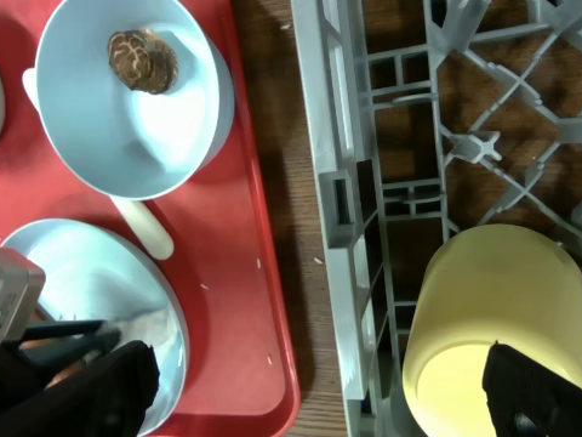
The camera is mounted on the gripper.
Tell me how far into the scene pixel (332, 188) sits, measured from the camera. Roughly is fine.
Around 15 cm.
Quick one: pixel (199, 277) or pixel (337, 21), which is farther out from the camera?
I'd go with pixel (199, 277).
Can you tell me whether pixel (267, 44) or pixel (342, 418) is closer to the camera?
Pixel (267, 44), I think.
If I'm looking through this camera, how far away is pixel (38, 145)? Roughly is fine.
About 31 cm from the camera.
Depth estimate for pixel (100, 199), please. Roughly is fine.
About 30 cm.
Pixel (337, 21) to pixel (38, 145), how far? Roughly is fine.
Looks like 26 cm.
